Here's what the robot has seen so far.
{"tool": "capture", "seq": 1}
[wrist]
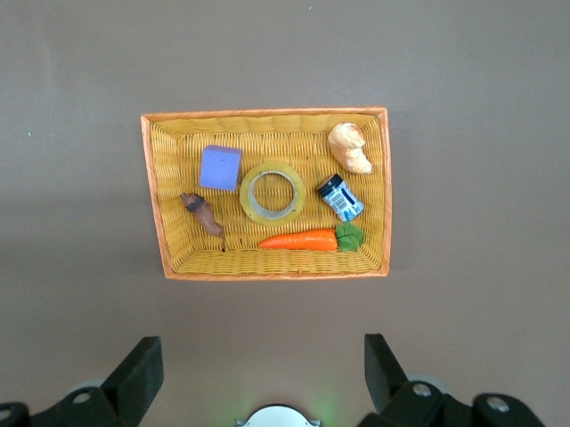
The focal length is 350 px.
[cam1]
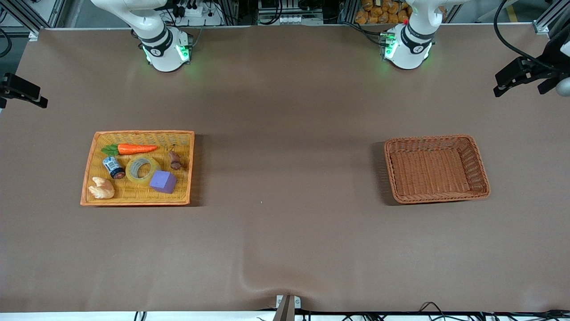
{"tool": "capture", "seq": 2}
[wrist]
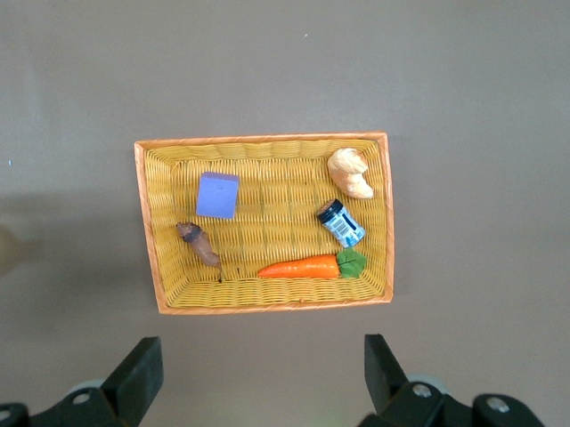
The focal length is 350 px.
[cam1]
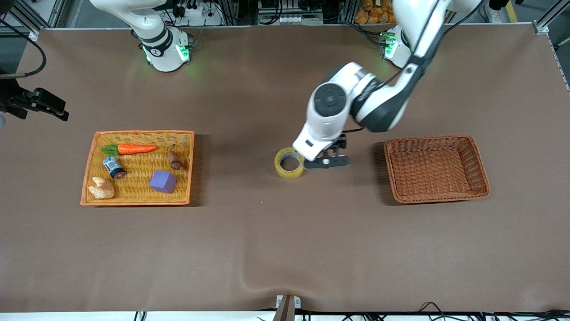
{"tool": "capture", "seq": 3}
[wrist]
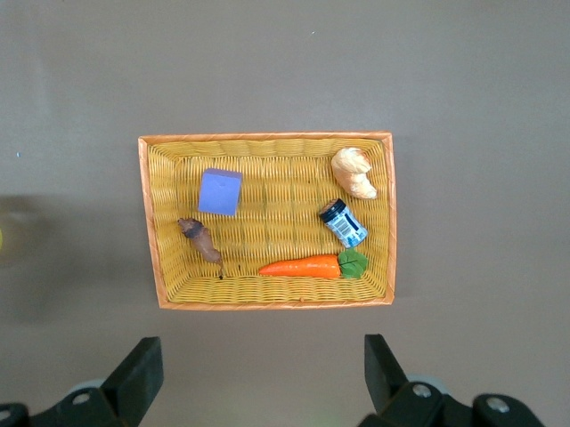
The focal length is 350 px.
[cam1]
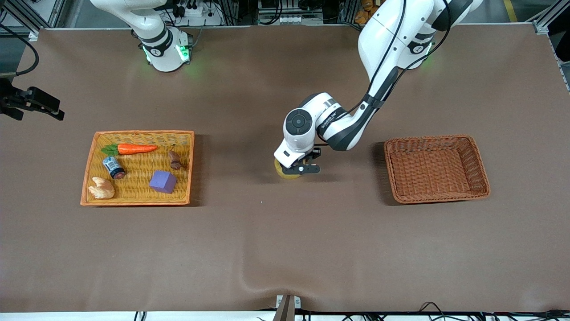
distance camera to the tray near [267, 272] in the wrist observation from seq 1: 60.5 cm
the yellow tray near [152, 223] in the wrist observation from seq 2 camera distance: 54.1 cm
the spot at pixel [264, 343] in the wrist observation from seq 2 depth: 64.6 cm
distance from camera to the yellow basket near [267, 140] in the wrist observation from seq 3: 53.2 cm
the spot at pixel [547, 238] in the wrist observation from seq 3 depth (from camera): 62.2 cm
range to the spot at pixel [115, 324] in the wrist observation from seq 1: 69.3 cm
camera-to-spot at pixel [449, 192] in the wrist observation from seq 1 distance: 62.4 cm
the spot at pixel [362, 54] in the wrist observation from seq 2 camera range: 58.0 cm
